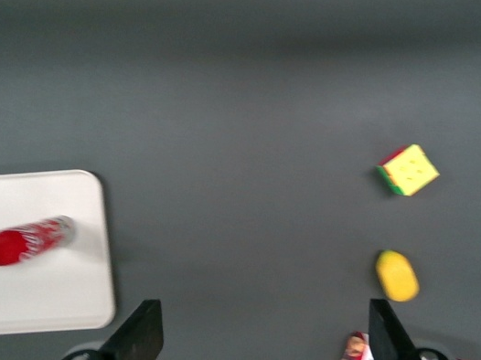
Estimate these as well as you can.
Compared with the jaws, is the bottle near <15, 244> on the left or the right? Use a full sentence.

To bring the tool in line with the bottle near <15, 244>, nudge it left.

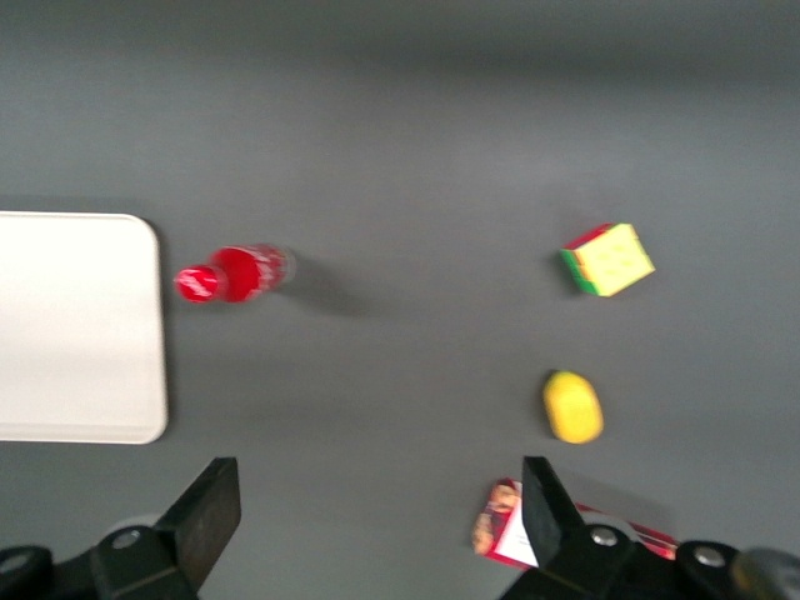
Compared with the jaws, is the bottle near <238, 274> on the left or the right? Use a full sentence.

To bring the tool in line with the bottle near <238, 274>, nudge it left.

